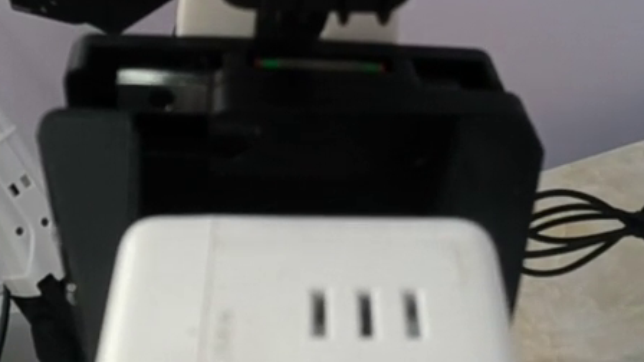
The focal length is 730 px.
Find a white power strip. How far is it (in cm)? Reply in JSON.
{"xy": [329, 352], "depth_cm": 9.4}
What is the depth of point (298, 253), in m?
0.107
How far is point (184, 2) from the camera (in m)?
0.162
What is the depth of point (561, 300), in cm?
52.1
